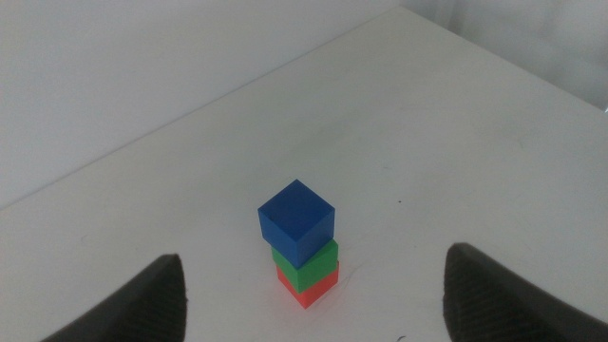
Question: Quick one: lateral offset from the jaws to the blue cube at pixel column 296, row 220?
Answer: left: 1.0 centimetres

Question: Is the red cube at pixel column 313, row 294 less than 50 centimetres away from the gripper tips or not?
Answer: yes

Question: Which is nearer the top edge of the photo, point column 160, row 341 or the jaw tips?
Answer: the jaw tips

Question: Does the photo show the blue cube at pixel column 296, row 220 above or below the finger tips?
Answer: above

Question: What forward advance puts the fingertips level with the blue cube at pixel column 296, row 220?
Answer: approx. 23.4 centimetres

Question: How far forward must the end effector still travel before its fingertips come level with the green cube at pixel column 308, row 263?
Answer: approx. 24.5 centimetres

